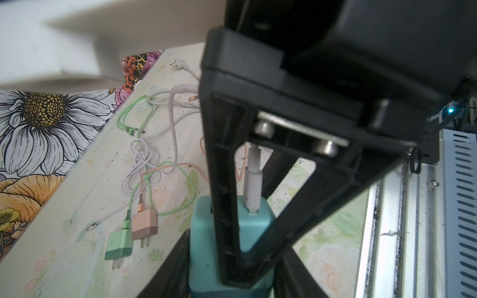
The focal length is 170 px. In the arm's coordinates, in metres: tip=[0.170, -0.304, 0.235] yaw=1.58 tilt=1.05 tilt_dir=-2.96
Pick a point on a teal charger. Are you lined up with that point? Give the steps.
Teal charger: pixel (206, 287)
Where the gripper would land if lowered straight down: (231, 240)
Error right in the picture ~ -0.008 m
Error up in the picture ~ -0.018 m
Picture right, in the arm's axes = (cos(yaw), sin(yaw)) = (cos(1.58), sin(1.58)) = (-0.009, 1.000)
Picture up, in the arm's axes = (-sin(yaw), cos(yaw)) = (-1.000, -0.009)
Move = error right * picture right + error up * picture up = -0.008 * (-0.009, 1.000) + (-0.018) * (-1.000, -0.009) = (0.018, -0.008) m
Goal = tip + move = (0.170, -0.304) + (0.018, -0.008) = (0.188, -0.312) m
Length of the move = sqrt(0.018**2 + (-0.008)**2) = 0.01970 m
Lined up (within 0.02 m)? 0.01970 < 0.02, so yes
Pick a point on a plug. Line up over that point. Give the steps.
Plug: pixel (120, 240)
Where the gripper would land if lowered straight down: (231, 240)
Error right in the picture ~ -0.283 m
Error up in the picture ~ 0.018 m
Picture right, in the arm's axes = (cos(yaw), sin(yaw)) = (cos(1.58), sin(1.58)) = (-0.009, 1.000)
Picture up, in the arm's axes = (-sin(yaw), cos(yaw)) = (-1.000, -0.009)
Move = error right * picture right + error up * picture up = -0.283 * (-0.009, 1.000) + 0.018 * (-1.000, -0.009) = (-0.015, -0.283) m
Goal = tip + move = (0.170, -0.304) + (-0.015, -0.283) = (0.155, -0.587) m
Length of the move = sqrt((-0.015)**2 + (-0.283)**2) = 0.283 m
Lined up to begin with (within 0.02 m)? 0.283 >= 0.02, so no
